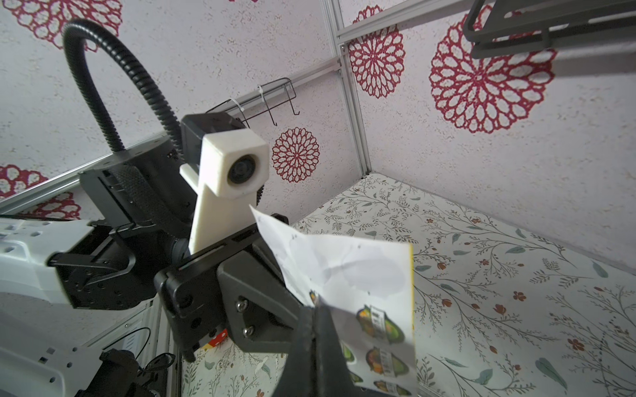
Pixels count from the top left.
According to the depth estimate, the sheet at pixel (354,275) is 0.082 m from the camera.
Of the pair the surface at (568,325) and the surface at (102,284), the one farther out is the surface at (568,325).
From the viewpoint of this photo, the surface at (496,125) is 0.437 m away.
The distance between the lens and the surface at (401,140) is 0.668 m.
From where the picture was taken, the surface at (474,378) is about 0.306 m away.
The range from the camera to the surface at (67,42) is 0.111 m.
